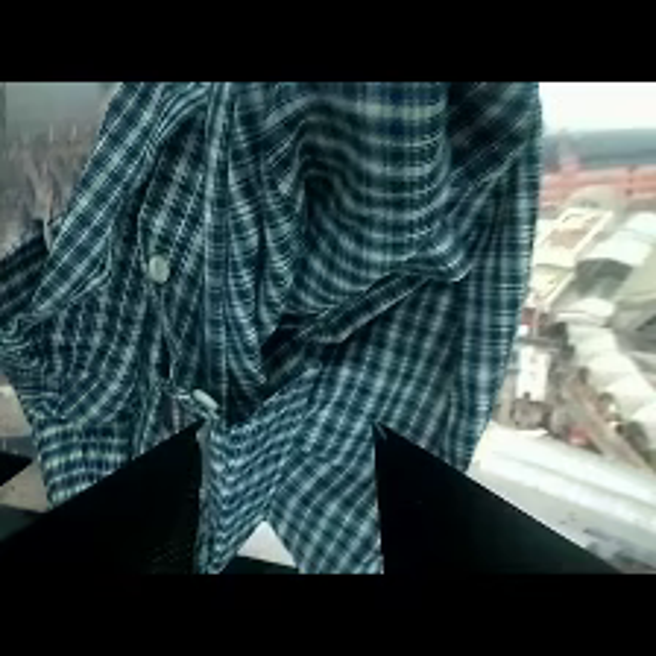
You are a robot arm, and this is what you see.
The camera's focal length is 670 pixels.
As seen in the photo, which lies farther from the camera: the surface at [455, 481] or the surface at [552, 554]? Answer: surface at [455, 481]
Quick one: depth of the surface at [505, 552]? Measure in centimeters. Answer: 9.3
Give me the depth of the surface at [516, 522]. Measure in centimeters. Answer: 10.1
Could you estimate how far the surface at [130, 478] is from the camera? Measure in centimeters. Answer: 12.2
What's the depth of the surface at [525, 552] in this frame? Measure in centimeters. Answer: 9.3
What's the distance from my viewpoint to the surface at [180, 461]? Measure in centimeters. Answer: 13.4
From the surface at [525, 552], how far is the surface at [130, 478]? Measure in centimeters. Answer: 6.8
